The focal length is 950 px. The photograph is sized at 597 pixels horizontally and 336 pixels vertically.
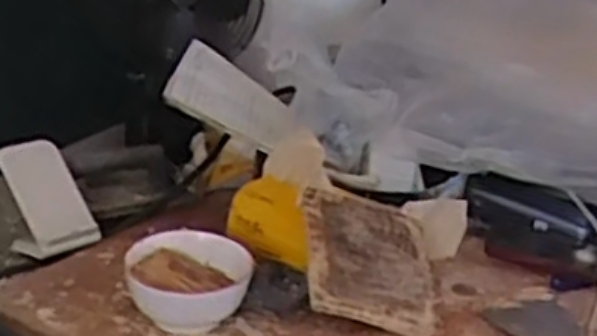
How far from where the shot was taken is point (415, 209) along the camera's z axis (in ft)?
3.434

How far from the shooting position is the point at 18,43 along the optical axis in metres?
1.239

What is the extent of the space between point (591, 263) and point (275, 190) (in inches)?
14.34

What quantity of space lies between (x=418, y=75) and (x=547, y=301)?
32.6 centimetres

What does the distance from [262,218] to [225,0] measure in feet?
1.262

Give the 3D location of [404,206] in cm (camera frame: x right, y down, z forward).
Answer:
(11.7, 4.2, 103.8)

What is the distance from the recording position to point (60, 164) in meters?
1.065

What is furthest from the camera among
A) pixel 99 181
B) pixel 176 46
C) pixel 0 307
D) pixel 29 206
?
pixel 176 46

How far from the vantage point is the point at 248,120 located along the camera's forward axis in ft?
3.765

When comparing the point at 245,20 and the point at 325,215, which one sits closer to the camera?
the point at 325,215

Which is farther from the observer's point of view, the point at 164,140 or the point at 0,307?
the point at 164,140

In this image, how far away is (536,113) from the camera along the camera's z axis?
1.039m

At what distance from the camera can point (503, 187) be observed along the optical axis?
112.4 centimetres

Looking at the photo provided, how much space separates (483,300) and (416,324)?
10.7 centimetres

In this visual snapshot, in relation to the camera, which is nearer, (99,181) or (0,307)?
(0,307)

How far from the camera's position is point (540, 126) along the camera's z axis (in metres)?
1.024

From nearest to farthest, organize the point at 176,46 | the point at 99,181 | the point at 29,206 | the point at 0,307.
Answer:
1. the point at 0,307
2. the point at 29,206
3. the point at 99,181
4. the point at 176,46

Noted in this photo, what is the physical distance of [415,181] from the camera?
1095mm

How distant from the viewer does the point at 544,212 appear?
43.47 inches

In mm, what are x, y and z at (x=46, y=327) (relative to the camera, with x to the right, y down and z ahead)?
(-234, 148, 880)

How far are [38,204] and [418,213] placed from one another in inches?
16.23

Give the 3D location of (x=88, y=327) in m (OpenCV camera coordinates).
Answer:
(-0.194, 0.148, 0.876)

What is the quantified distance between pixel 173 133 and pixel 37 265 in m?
0.363
